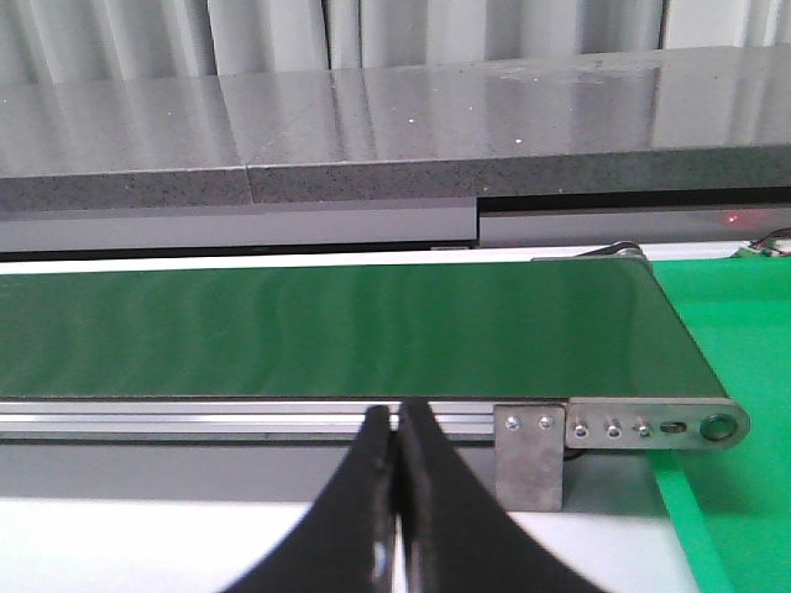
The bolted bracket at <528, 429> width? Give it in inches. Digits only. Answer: 1.3
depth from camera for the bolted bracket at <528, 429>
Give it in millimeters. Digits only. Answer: 297
